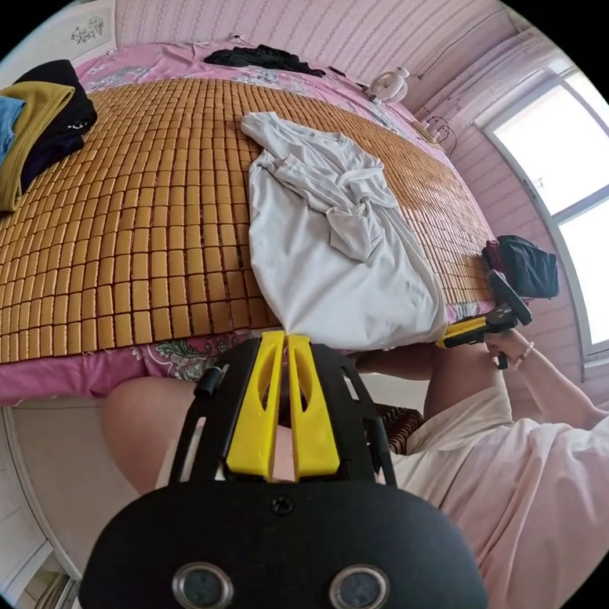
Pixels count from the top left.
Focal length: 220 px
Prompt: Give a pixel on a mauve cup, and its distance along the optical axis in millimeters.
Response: Mauve cup not visible.

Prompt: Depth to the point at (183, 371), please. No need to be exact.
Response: About 296 millimetres.

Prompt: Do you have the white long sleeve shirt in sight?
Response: Yes.

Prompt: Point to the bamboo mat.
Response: (146, 207)

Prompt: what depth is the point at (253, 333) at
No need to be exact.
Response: About 326 millimetres.

